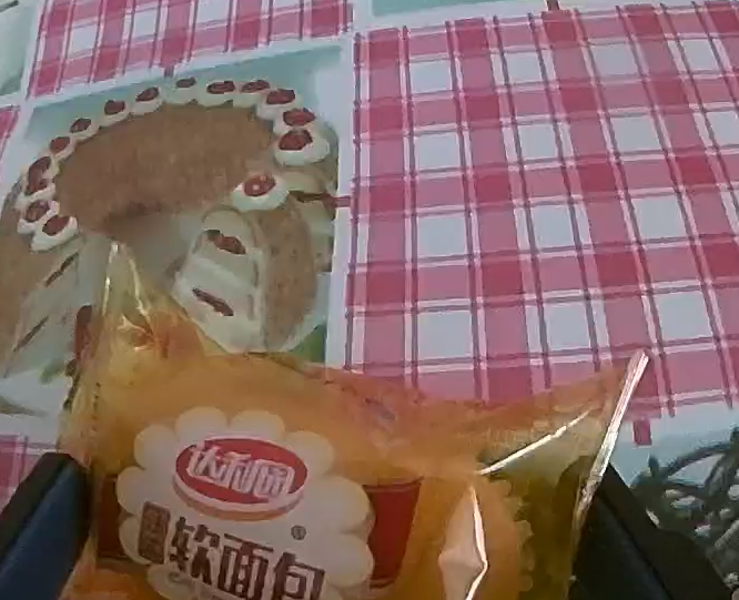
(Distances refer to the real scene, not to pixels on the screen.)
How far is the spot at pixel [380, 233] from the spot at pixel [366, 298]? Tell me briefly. approx 0.018 metres
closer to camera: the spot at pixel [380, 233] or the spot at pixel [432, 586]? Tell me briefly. Going with the spot at pixel [432, 586].
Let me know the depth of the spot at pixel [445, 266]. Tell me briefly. 0.155 metres, roughly.
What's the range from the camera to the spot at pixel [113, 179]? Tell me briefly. Approximately 0.193 metres.
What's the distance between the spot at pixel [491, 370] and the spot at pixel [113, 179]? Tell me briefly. Roughly 0.125 metres.
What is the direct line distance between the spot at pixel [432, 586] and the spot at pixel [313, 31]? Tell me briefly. About 0.170 metres.
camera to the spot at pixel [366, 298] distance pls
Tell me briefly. Its depth is about 0.155 metres.
